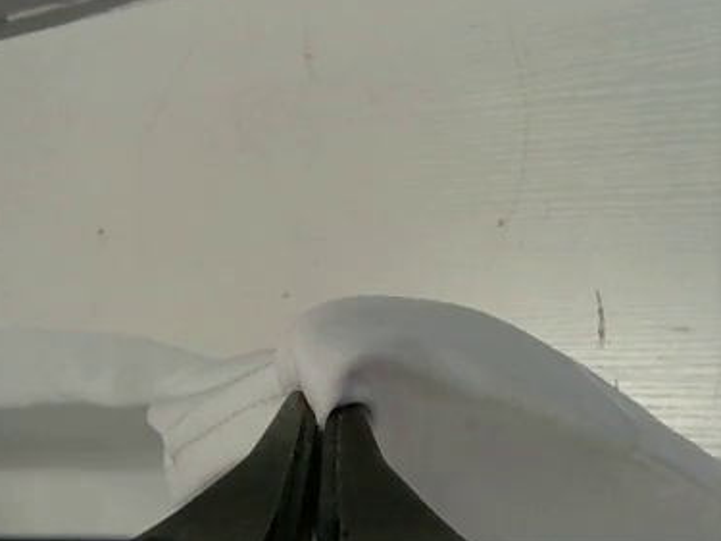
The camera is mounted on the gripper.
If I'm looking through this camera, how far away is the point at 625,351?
Approx. 33.0 cm

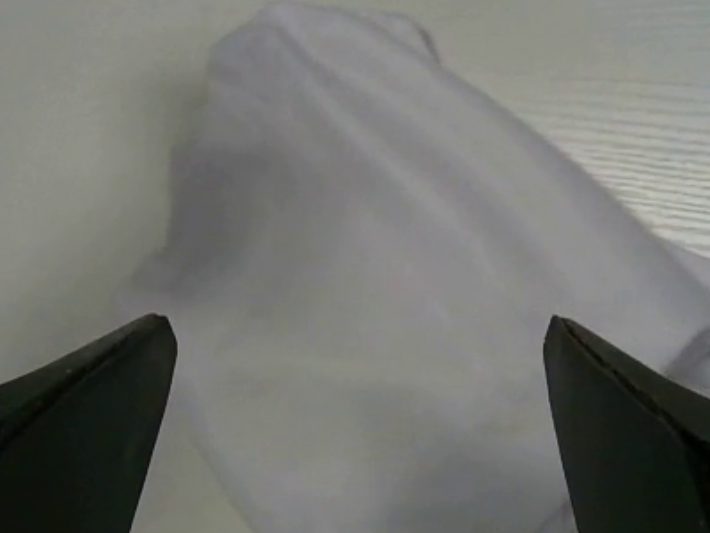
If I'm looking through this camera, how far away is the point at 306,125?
Approx. 35.3 cm

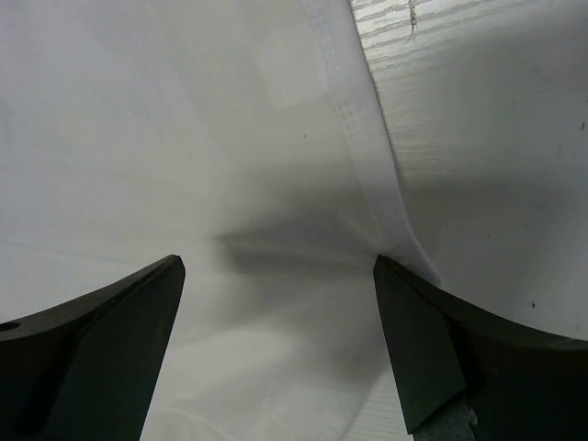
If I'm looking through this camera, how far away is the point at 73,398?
Approx. 7.7 cm

